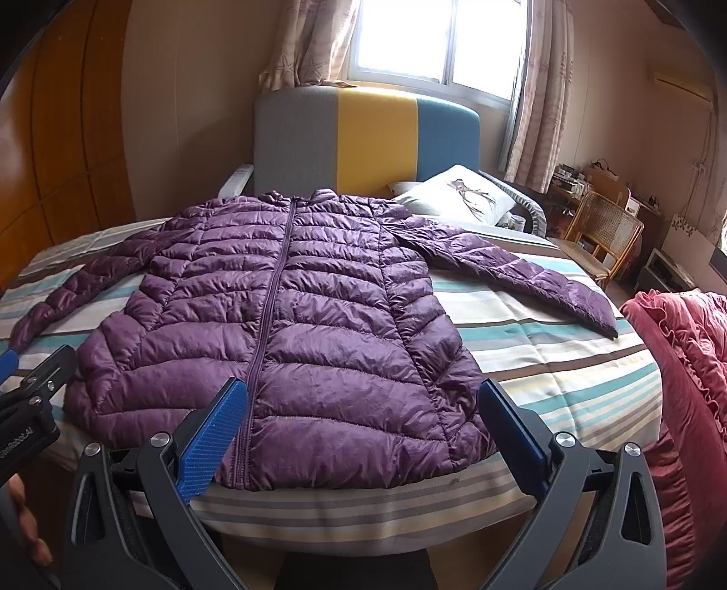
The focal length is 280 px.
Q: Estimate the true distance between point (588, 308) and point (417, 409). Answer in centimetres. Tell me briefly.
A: Measured point to point, point (588, 308) and point (417, 409) are 39 cm apart.
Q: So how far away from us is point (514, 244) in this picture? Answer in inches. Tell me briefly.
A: Point (514, 244) lies at roughly 22 in from the camera.
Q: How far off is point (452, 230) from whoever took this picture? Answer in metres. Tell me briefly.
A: In this image, the depth of point (452, 230) is roughly 0.51 m.
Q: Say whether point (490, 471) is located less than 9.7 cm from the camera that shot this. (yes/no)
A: no
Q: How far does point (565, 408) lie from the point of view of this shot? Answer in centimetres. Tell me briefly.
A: Point (565, 408) is at a depth of 24 cm.
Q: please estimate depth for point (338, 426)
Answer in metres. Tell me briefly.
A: Point (338, 426) is at a depth of 0.19 m.
